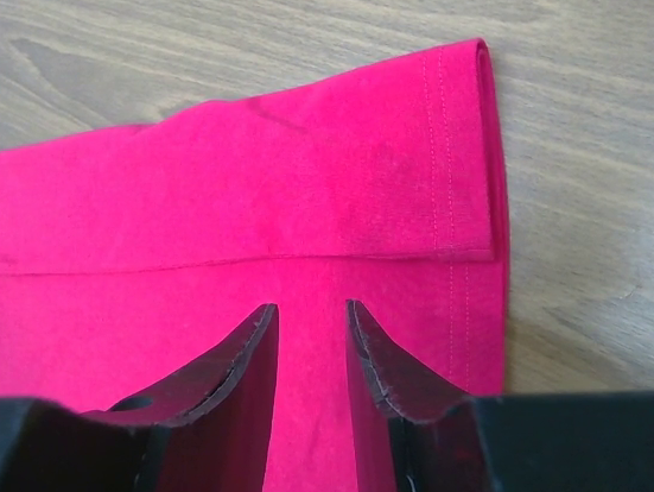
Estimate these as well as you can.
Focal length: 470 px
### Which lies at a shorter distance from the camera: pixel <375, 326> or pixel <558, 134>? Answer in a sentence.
It looks like pixel <375, 326> is nearer.

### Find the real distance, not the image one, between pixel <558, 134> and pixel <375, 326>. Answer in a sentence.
My estimate is 11.8 centimetres.

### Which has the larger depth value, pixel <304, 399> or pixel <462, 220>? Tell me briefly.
pixel <304, 399>

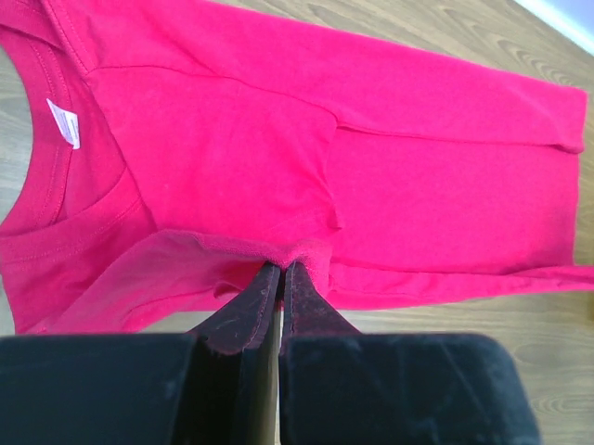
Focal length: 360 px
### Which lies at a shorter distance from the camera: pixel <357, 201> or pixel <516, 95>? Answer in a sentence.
It looks like pixel <357, 201> is nearer.

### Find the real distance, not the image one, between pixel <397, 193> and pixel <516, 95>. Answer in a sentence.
My estimate is 21.6 centimetres.

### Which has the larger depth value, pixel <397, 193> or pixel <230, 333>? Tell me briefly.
pixel <397, 193>

